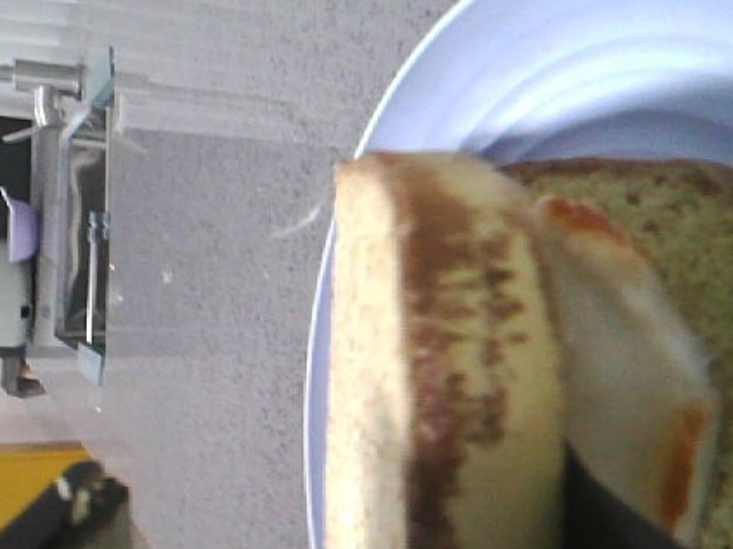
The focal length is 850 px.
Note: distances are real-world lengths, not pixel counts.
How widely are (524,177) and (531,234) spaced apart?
0.06m

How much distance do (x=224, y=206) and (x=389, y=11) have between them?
0.21 m

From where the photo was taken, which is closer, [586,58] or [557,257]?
[557,257]

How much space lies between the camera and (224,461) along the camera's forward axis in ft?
1.54

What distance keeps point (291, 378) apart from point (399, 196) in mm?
273

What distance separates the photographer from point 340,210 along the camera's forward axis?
15.0 cm

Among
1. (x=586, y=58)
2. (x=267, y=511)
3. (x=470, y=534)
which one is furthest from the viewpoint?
(x=267, y=511)

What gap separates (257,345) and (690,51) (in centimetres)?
29.1

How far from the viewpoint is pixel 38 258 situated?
5.098ft

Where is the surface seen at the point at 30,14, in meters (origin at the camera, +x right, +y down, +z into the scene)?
(-0.475, -0.368, 1.185)

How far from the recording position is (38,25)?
1.22m

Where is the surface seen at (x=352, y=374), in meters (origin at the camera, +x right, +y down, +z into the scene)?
(-0.002, 0.016, 0.139)

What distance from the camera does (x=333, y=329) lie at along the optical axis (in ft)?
0.56

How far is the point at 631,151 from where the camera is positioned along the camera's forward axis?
199mm

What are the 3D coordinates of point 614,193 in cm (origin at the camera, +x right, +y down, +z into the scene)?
(4.4, -1.5, 15.9)

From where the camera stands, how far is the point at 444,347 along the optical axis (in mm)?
101

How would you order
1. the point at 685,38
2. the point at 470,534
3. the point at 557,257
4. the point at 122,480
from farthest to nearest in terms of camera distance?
the point at 122,480
the point at 685,38
the point at 557,257
the point at 470,534

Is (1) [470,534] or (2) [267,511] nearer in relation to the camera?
(1) [470,534]

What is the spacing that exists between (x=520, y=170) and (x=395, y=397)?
0.08m

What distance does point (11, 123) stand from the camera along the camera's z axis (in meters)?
1.72

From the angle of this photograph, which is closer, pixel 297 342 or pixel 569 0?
pixel 569 0

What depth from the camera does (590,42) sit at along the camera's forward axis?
0.630ft

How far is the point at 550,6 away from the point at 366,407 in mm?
113
